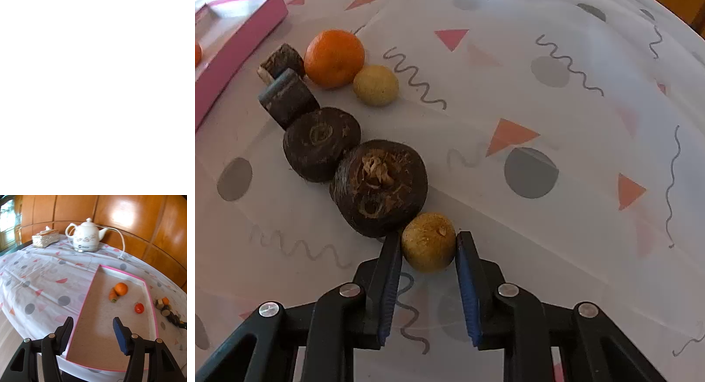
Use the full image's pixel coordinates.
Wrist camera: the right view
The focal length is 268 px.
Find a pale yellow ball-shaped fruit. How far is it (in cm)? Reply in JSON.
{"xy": [376, 85], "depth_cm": 15.2}
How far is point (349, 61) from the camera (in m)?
0.156
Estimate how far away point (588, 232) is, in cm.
12.7
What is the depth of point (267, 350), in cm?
4.8
